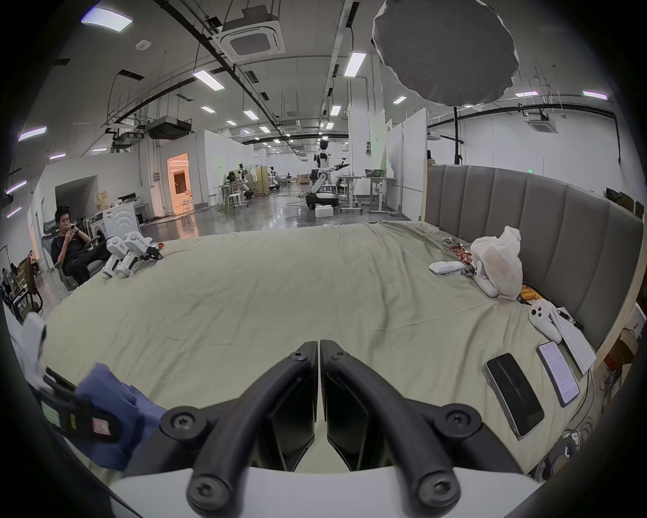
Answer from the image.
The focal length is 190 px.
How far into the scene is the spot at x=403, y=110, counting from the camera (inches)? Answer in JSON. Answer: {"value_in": 203.3}
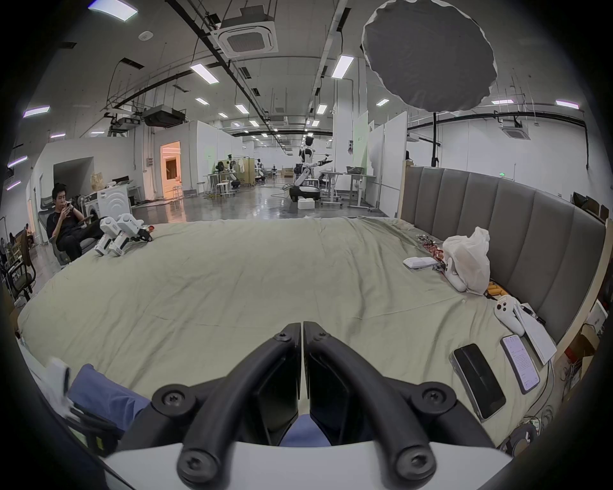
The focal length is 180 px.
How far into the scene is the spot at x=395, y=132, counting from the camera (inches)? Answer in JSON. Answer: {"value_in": 90.4}
